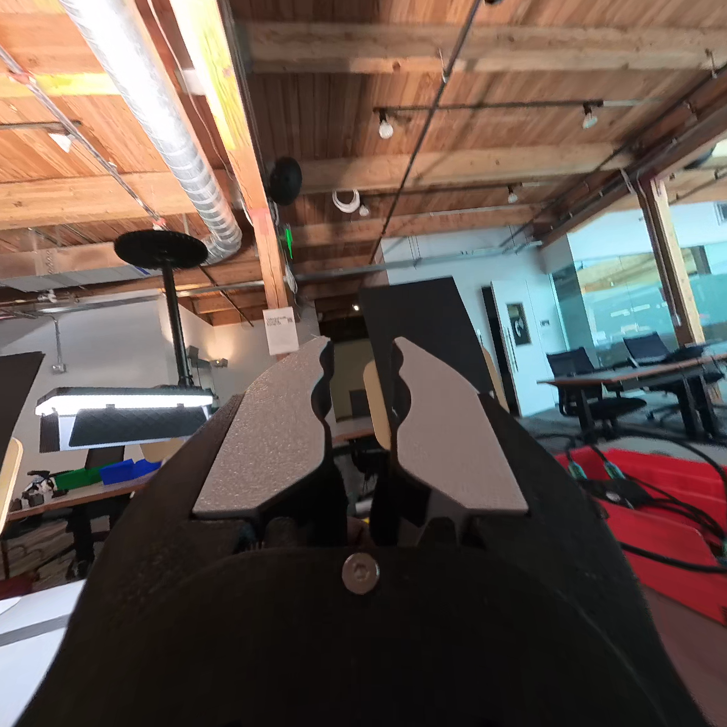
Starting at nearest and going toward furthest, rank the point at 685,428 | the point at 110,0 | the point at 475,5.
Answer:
the point at 110,0, the point at 475,5, the point at 685,428

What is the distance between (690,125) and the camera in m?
3.366

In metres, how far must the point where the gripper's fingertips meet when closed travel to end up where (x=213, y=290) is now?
5.141

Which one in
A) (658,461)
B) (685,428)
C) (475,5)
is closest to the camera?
(658,461)

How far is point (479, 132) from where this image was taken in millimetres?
3264

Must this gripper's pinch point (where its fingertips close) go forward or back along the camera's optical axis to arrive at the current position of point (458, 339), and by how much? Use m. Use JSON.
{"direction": "forward", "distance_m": 0.676}

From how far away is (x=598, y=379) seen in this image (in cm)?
227.8

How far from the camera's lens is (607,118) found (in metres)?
3.422

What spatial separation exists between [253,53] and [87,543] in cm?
325.8

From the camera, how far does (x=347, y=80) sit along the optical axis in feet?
8.032

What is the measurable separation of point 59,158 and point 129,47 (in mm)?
2130

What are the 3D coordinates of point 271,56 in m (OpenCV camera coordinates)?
(-0.590, -1.961, 1.951)

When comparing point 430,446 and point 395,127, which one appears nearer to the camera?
point 430,446

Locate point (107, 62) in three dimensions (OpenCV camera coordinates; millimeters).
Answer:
(-1141, -1340, 1359)

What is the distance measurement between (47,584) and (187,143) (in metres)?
3.248

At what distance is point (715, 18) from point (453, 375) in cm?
471.6

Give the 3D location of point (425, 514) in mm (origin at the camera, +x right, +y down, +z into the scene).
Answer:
(14, 34, 70)

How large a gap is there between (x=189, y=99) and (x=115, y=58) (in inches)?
46.25

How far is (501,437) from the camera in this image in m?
0.079

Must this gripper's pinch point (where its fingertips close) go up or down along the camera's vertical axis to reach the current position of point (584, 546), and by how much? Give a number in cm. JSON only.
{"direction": "down", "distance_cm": 4.3}

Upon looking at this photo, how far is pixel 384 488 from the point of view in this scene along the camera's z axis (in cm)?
10.5

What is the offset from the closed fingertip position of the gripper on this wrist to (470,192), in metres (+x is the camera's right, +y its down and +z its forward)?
(1.542, -2.445, 4.236)

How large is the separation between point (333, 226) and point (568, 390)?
3.660 meters

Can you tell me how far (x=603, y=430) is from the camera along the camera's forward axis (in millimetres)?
2833

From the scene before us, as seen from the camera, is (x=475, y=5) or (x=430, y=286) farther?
(x=475, y=5)

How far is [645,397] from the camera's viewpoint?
14.007 ft

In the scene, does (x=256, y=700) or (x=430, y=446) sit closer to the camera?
(x=256, y=700)
